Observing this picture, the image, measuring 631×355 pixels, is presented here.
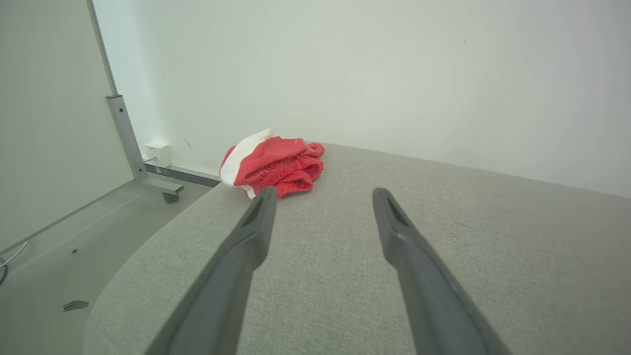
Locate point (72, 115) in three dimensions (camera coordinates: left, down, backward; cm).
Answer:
(70.2, -21.0, -65.5)

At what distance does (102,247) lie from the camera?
0.708 metres

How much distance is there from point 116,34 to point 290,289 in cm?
99.7

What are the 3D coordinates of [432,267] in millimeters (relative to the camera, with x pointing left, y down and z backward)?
(-33, 23, -67)

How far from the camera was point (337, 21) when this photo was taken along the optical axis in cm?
60.3

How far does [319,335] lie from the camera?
20.5cm

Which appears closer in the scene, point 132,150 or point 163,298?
point 163,298

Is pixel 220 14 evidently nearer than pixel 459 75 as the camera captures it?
No

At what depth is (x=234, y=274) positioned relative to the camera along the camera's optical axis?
70mm

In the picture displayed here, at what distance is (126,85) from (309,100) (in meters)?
0.658

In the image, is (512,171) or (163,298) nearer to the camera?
(163,298)

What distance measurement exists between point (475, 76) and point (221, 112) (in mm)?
754

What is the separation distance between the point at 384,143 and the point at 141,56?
34.68 inches

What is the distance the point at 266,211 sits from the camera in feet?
0.303

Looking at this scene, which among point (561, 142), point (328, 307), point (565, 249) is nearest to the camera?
point (328, 307)

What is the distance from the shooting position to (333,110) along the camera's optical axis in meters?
0.705

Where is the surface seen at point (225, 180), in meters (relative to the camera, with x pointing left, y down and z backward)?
(0.122, -0.009, -0.323)

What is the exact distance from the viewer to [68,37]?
60.8cm

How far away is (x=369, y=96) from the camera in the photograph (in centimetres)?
66.1

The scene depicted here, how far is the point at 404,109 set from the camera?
648 millimetres

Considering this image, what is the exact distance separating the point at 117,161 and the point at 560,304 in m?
1.107

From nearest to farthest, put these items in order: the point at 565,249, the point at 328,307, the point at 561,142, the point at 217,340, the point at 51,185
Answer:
the point at 217,340
the point at 328,307
the point at 565,249
the point at 561,142
the point at 51,185

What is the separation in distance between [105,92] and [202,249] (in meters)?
0.790
